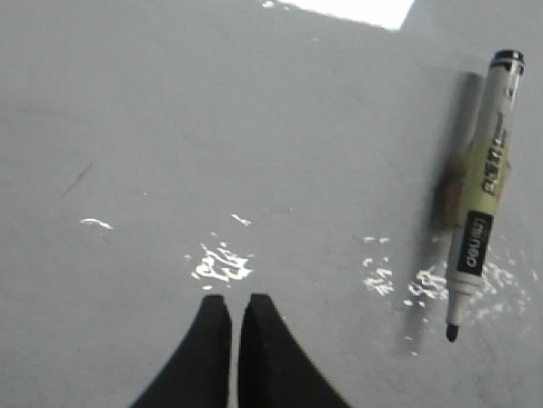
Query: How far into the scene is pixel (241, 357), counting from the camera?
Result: 0.110 m
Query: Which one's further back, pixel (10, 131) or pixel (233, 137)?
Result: Pixel (233, 137)
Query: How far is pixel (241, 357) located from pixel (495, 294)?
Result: 0.214 m
